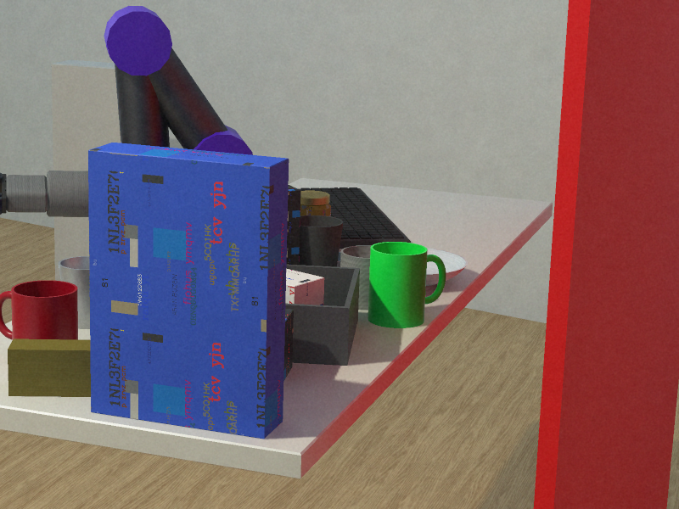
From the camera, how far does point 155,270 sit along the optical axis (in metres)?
1.546

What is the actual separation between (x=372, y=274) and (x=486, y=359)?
9.014 ft

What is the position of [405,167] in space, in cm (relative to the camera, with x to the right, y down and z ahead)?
(24.0, -31.8, 526.6)

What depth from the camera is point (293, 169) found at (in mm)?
5532

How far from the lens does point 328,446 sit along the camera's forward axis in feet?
5.256

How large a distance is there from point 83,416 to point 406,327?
529 millimetres

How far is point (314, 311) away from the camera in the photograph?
70.35 inches

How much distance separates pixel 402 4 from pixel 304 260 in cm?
320.8

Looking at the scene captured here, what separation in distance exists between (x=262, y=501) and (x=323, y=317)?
1.818m

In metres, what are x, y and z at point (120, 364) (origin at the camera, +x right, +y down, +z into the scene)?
(-0.242, 0.121, 1.586)

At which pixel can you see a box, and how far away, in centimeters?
[187, 287], 153.8 centimeters

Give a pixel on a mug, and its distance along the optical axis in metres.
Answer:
[401, 284], 1.949 metres

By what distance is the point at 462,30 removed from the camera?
5039mm

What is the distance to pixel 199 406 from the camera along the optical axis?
1.566 meters

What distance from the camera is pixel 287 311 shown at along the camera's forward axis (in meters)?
1.755

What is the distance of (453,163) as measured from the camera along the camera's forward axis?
5.157m

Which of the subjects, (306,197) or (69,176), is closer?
(69,176)

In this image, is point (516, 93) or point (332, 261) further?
point (516, 93)
